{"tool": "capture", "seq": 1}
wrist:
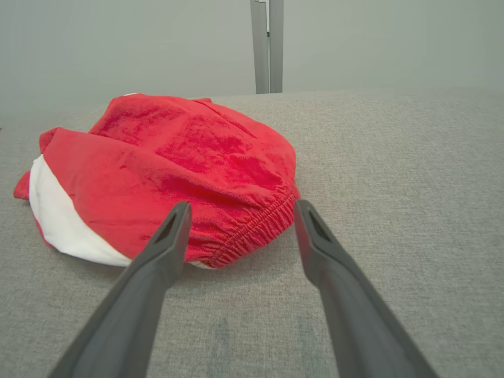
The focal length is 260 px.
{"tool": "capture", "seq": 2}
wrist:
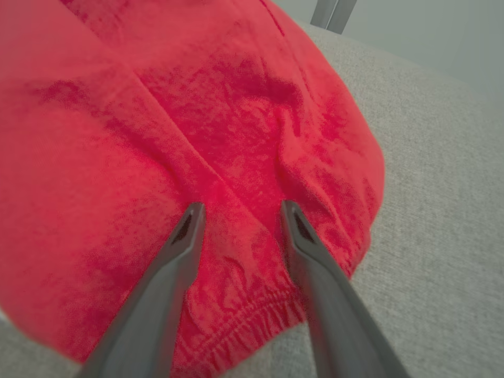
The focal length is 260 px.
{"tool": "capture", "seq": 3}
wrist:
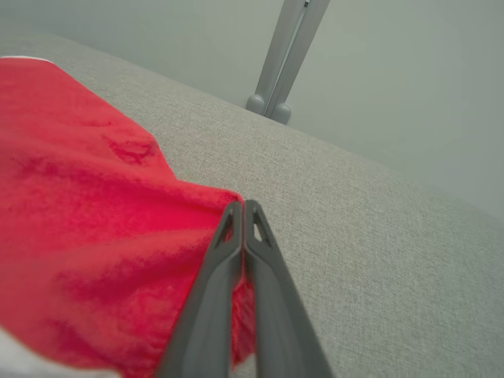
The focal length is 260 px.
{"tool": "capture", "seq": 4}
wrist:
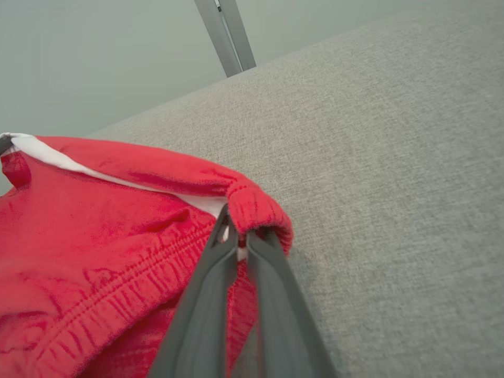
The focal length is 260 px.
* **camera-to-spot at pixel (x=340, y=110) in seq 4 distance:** 0.18 m
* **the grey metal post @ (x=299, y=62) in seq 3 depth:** 0.52 m
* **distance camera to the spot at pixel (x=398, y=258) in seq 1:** 0.18 m
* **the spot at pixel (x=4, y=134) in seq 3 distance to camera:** 0.14 m
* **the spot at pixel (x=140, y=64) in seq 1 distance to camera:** 0.67 m
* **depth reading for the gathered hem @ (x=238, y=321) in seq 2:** 0.09 m
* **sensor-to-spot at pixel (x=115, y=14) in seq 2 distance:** 0.11 m
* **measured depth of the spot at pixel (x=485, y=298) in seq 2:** 0.13 m
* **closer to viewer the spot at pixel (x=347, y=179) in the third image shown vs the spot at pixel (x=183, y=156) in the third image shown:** the spot at pixel (x=183, y=156) in the third image shown
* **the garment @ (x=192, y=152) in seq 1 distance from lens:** 0.19 m
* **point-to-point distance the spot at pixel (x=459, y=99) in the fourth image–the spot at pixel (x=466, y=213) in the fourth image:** 0.08 m
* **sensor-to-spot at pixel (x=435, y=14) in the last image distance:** 0.24 m
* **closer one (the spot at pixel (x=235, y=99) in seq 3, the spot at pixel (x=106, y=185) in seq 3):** the spot at pixel (x=106, y=185) in seq 3
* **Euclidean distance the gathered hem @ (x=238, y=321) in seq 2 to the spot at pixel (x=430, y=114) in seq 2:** 0.22 m
